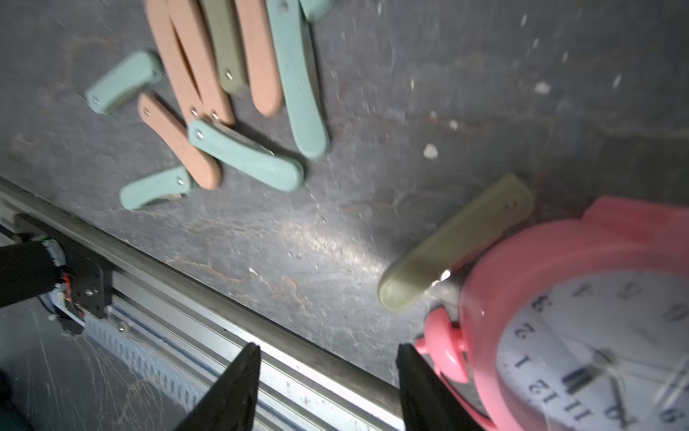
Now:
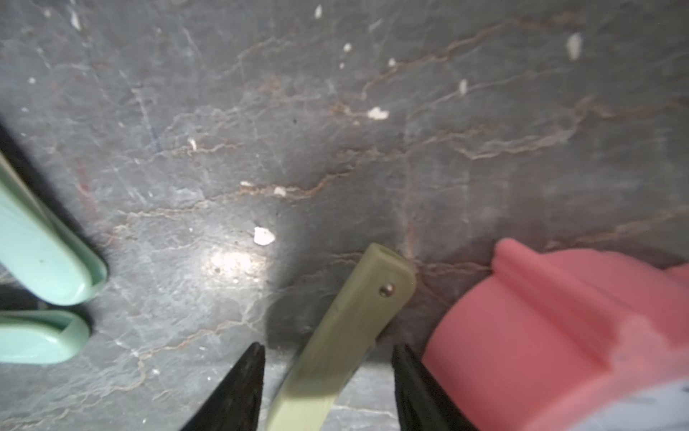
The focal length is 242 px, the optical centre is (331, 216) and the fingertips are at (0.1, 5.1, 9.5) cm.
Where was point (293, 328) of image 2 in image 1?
[424, 222]
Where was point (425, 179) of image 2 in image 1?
[563, 140]
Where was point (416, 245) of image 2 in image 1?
[539, 186]
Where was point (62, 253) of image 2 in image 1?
[319, 127]
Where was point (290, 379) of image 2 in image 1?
[400, 264]
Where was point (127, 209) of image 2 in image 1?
[357, 114]
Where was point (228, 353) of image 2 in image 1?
[372, 225]
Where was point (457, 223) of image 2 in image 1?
[580, 178]
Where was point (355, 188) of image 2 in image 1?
[507, 135]
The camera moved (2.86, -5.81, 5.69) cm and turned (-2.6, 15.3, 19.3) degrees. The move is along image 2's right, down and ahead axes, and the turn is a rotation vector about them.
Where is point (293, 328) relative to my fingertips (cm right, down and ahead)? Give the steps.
In image 1: (424, 222)
Lens distortion: small
Without the rotation = (424, 222) rotated by (2.6, -15.3, -19.3) degrees = (352, 192)
Disparity in y = 192 - 328 = -136 px
Pixels from centre = 192 - 216 = -24 px
Depth = (focal length * move down - pixels from centre * move ahead) / disparity = (242 * (-5.81) - (-24) * 5.69) / (-136) = (-1406.02 - (-136.56)) / (-136) = -1269.46 / (-136) = 9.3 cm
Right of the camera ≈ -1.5 cm
Down from the camera ≈ 4.0 cm
From the fingertips = (right, down, depth) - fingertips = (-1.5, 4.0, 9.3) - (0.1, 5.1, 9.5) = (-1.6, -1.1, -0.2) cm
Would closing now pinch that exact spot? maybe
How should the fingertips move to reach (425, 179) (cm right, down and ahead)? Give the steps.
In image 1: (563, 140)
Lens distortion: small
Without the rotation = (563, 140) rotated by (2.6, -15.3, -19.3) degrees = (435, 90)
Disparity in y = 90 - 179 = -89 px
Pixels from centre = 90 - 216 = -126 px
Depth = (focal length * move down - pixels from centre * move ahead) / disparity = (242 * (-5.81) - (-126) * 5.69) / (-89) = (-1406.02 - (-716.94)) / (-89) = -689.08 / (-89) = 7.7 cm
Right of the camera = (x - centre x) * depth / focal length = (425 - 331) * 7.7 / 242 = 3.0 cm
Down from the camera = (y - centre y) * depth / focal length = (179 - 216) * 7.7 / 242 = -1.2 cm
From the fingertips = (right, down, depth) - fingertips = (3.0, -1.2, 7.7) - (0.1, 5.1, 9.5) = (2.9, -6.3, -1.8) cm
Would closing now pinch that exact spot? no
